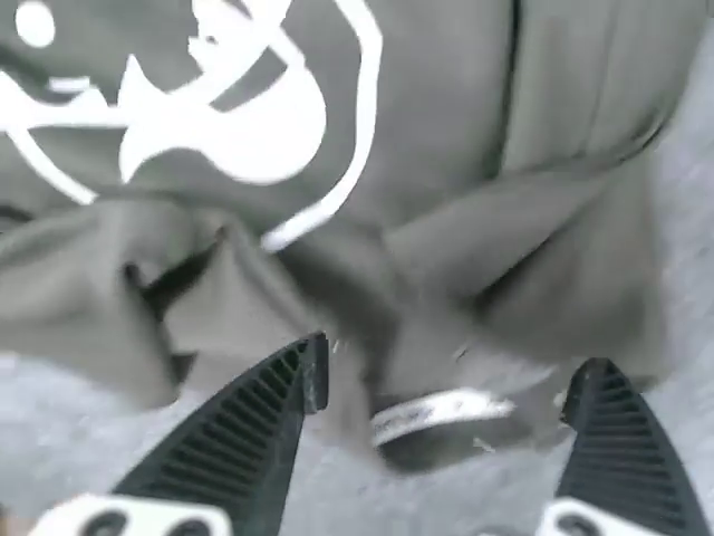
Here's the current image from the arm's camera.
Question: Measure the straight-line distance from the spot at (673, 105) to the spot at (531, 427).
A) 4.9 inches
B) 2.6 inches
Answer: A) 4.9 inches

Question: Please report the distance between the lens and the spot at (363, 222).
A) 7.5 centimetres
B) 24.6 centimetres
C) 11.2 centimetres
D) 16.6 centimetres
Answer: D) 16.6 centimetres

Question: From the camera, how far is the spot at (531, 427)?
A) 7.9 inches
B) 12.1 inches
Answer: A) 7.9 inches

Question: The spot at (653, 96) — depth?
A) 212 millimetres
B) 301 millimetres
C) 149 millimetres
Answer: C) 149 millimetres

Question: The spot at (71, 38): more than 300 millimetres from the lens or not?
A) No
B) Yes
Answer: A) No

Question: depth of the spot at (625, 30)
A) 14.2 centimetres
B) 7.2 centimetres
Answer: A) 14.2 centimetres

